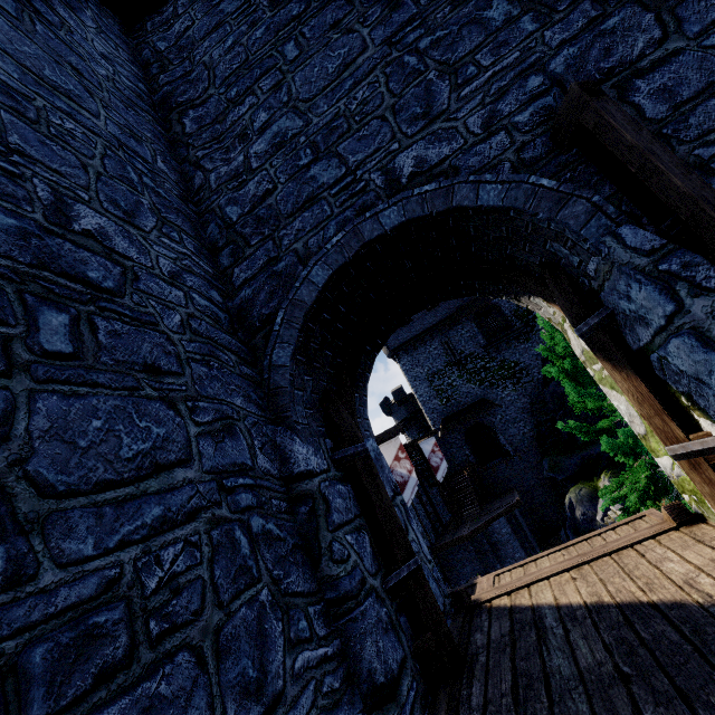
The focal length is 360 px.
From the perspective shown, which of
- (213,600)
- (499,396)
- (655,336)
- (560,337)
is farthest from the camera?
(499,396)

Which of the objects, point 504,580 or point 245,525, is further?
point 504,580

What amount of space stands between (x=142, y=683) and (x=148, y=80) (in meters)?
6.81

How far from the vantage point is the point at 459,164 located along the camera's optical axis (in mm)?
3195

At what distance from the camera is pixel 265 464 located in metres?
2.89

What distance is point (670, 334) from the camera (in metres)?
2.38

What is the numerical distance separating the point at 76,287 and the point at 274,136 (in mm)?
2987

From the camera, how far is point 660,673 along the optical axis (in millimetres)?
2066

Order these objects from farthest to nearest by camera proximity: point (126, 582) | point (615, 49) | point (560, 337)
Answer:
point (560, 337), point (615, 49), point (126, 582)

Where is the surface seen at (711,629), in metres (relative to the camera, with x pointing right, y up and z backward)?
(2.18, -1.67, -2.20)

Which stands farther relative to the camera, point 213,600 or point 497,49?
point 497,49

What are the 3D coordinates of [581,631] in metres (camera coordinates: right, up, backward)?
(1.74, -2.13, -2.78)

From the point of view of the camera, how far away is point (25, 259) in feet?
6.49

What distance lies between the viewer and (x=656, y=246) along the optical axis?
7.86 ft

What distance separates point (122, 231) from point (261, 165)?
1.93m

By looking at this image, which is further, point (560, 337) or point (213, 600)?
point (560, 337)

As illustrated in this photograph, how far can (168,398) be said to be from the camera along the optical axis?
7.76ft

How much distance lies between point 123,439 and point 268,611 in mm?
1341

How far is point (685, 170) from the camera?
232 centimetres

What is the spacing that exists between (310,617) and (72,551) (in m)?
1.61

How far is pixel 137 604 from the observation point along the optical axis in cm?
157

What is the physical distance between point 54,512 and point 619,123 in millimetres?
3952

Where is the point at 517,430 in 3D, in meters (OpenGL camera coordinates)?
(14.21, -6.49, -31.69)
